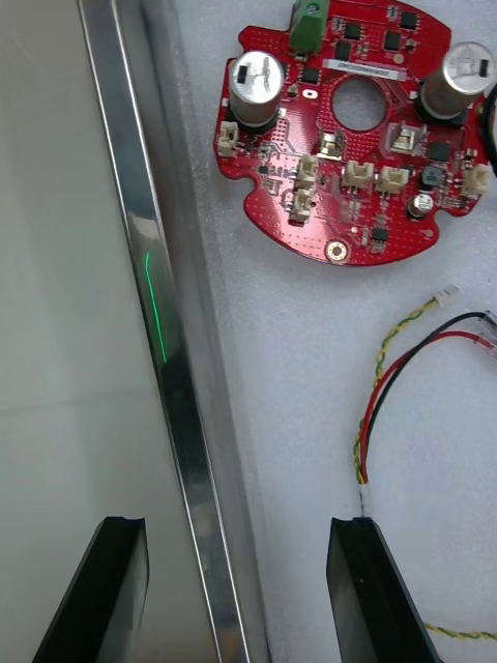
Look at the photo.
Relative to the camera, the circuit board seen at (352, 135) sits at a depth of 0.13 m.
Relative to the camera, the metal tray seen at (155, 269) sits at a depth of 0.12 m.
Relative to the camera, the surface at (262, 502) sits at a depth of 0.16 m.
